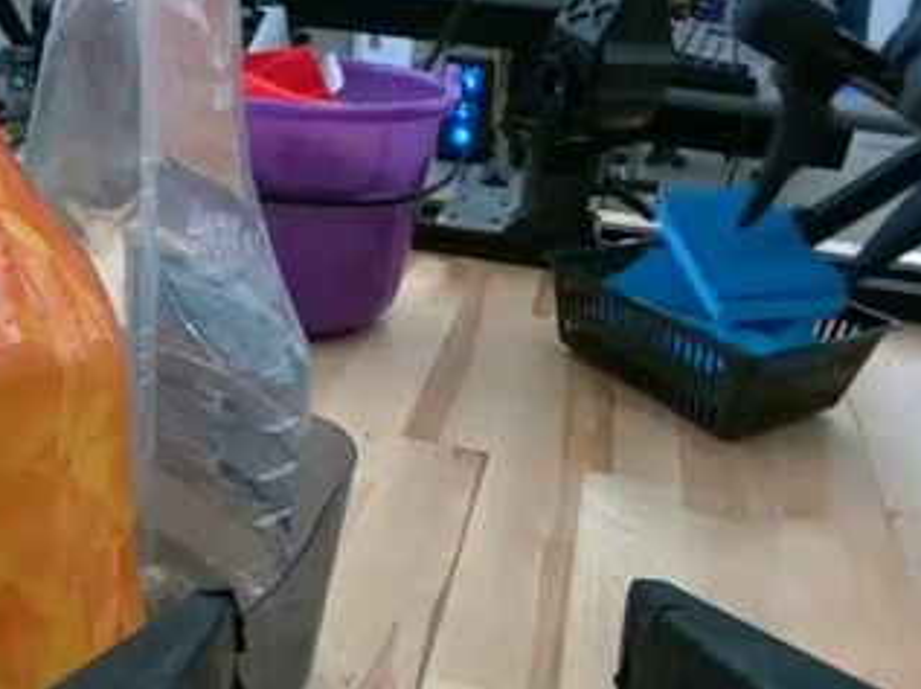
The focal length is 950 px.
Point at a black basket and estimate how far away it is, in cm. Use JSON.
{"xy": [742, 393], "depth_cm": 44.4}
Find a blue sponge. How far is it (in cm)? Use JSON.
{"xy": [762, 277], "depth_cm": 47.5}
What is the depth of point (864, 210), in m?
0.616
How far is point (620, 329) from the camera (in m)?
0.504
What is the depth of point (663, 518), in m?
0.401
